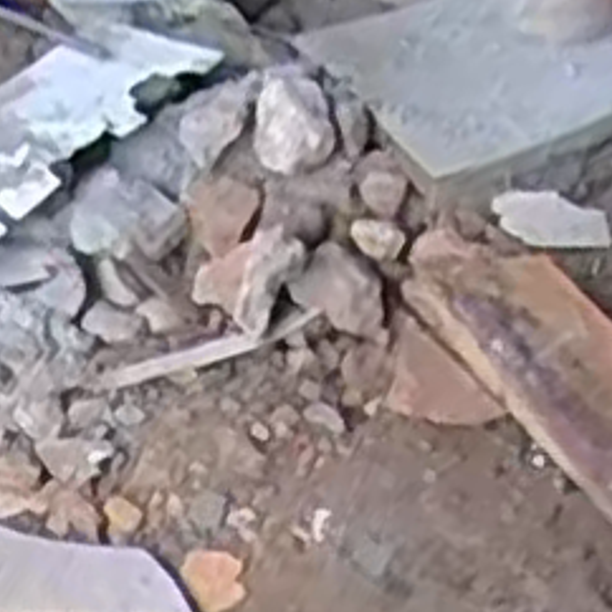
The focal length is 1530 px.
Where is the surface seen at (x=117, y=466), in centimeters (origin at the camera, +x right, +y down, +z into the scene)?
(-8.9, 7.6, 71.9)

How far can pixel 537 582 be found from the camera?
2.280 ft

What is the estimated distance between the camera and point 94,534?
2.284 feet

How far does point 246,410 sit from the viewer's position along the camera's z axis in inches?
29.48

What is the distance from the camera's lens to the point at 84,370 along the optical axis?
759 mm

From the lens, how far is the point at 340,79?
2.951 ft

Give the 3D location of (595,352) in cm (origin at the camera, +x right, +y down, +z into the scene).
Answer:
(13.4, 2.2, 73.2)

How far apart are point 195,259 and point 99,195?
63mm

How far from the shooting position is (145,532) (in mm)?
699

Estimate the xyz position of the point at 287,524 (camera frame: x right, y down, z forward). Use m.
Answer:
(-0.009, 0.101, 0.707)

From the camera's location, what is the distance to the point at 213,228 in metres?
0.820

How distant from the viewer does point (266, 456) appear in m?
0.729

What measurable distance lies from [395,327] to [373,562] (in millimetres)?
151

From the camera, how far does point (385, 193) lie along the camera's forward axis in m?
0.860

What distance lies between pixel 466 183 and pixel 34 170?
241 mm
